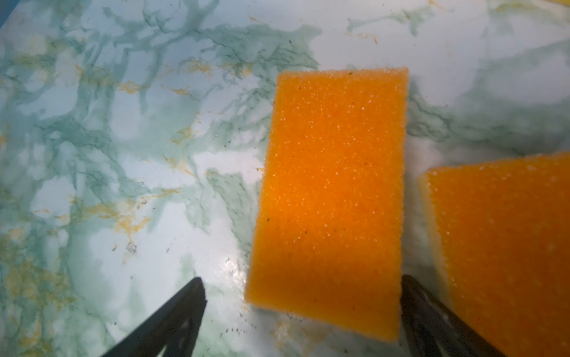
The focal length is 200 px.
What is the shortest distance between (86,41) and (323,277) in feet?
1.015

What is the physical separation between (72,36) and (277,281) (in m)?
0.320

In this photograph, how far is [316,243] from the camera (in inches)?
3.73

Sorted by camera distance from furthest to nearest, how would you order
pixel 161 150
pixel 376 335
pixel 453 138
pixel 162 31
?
1. pixel 162 31
2. pixel 161 150
3. pixel 453 138
4. pixel 376 335

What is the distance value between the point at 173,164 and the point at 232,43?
0.329ft

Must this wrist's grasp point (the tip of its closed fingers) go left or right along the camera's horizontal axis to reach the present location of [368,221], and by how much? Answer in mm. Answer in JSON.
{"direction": "right", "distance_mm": 34}

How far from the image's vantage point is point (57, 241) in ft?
0.529

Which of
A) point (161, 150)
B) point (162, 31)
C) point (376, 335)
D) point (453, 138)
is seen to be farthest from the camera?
point (162, 31)

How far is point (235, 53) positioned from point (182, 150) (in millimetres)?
82

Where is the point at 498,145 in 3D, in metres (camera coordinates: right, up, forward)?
(0.107, 0.015, 0.104)

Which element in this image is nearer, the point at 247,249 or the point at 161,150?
the point at 247,249

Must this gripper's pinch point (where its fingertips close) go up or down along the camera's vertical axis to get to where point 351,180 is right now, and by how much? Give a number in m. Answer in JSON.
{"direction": "up", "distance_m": 0.048}

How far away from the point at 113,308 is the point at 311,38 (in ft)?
0.736

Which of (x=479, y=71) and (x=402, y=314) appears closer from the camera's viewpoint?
(x=402, y=314)

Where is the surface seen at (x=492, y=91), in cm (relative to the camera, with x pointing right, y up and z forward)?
(11.0, 4.3, 11.0)

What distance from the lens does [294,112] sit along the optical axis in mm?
115

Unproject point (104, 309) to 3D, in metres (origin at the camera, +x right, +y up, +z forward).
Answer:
(-0.132, -0.087, 0.139)

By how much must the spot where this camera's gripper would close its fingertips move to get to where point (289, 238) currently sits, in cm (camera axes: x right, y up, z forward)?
(-0.3, 2.2, 0.3)

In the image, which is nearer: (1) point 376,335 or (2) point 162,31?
(1) point 376,335

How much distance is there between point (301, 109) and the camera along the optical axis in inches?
4.50

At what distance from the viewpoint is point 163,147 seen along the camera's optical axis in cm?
15.6

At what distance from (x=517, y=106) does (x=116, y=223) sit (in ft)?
0.875

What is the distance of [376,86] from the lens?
10.5 centimetres

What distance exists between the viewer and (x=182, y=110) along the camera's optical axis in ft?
0.520

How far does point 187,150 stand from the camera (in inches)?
5.90

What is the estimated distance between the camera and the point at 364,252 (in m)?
0.090

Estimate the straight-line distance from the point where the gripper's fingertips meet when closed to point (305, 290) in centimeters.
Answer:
0.6
